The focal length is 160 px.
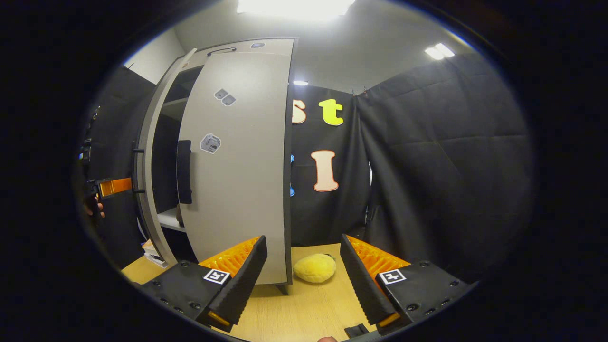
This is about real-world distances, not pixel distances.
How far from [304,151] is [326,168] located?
8.10 inches

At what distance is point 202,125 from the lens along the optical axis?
0.766 feet

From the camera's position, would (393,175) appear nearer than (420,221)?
No

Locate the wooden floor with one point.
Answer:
(308, 313)

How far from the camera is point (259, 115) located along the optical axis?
0.963 ft

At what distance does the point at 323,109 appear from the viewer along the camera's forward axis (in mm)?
1102

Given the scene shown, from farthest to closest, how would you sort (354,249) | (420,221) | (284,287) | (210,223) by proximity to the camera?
(420,221), (284,287), (210,223), (354,249)

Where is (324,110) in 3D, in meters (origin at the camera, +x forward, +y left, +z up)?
(1.103, -0.154, 0.575)

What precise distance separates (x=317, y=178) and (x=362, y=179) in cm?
34.0

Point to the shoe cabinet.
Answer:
(247, 46)

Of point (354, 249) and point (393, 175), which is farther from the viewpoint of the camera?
point (393, 175)

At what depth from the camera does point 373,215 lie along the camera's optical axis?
987mm

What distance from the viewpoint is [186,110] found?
0.211 meters

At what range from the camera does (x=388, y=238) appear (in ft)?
2.592

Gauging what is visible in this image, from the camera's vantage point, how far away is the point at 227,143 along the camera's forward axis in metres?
0.264

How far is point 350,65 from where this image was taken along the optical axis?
3.880ft

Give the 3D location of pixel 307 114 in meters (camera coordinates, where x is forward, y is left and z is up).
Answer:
(1.066, -0.013, 0.514)

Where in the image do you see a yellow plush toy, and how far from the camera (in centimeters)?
[314,267], 49.8 centimeters

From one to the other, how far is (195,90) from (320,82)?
1.294m

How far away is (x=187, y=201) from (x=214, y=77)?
30.7 centimetres
